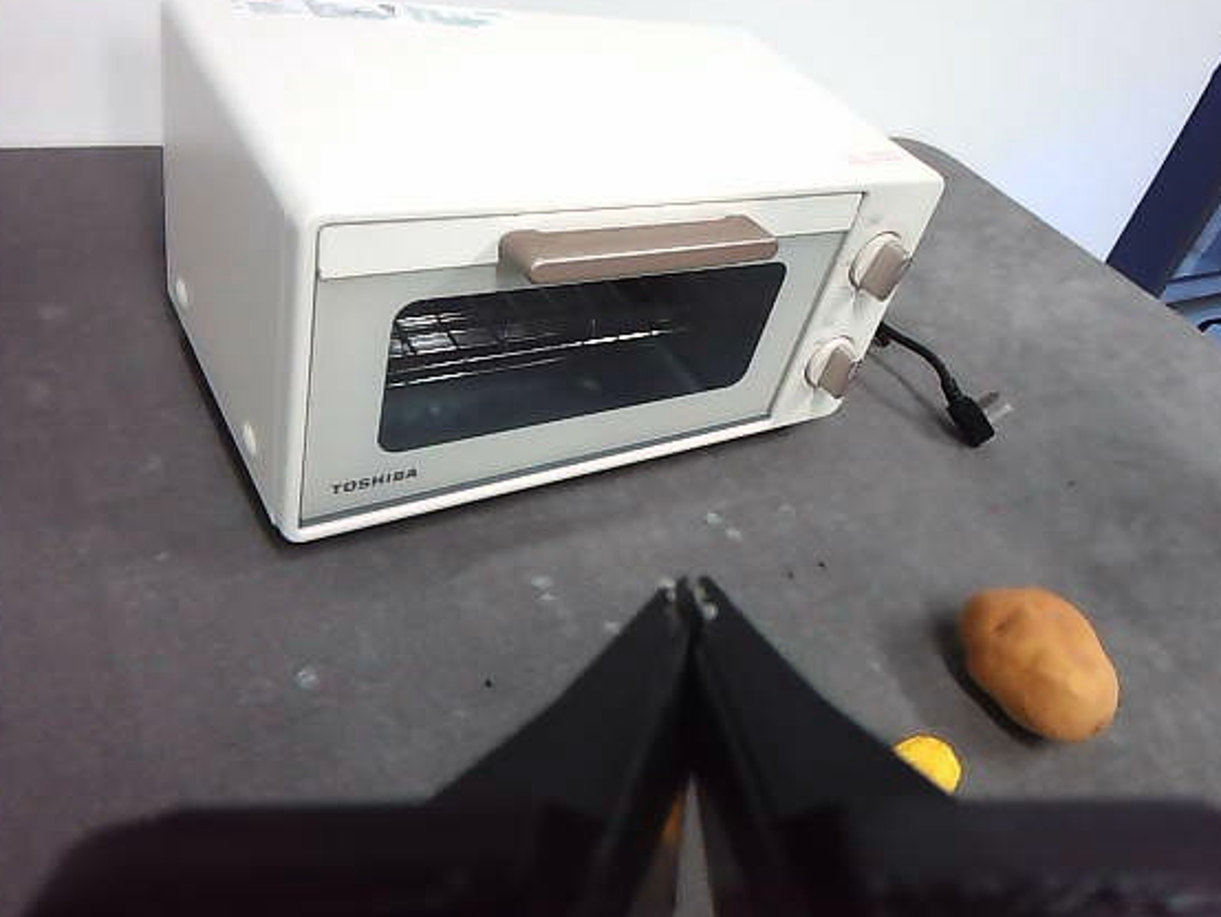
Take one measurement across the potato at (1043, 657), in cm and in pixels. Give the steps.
Actual size ~ 6.4 cm
Edges: (998, 703), (1084, 617)
Size in the image = sqrt((1084 - 998)**2 + (703 - 617)**2) = 122 px
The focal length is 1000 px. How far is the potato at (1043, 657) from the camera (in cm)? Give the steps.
Depth = focal length * actual size / size in the image = 1000 * 6.4 / 122 = 52.5 cm
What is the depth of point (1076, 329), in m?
0.963
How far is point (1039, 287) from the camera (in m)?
1.017
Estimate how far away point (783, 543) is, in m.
0.606
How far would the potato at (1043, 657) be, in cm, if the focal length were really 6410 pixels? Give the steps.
Depth = focal length * actual size / size in the image = 6410 * 6.4 / 122 = 336.3 cm
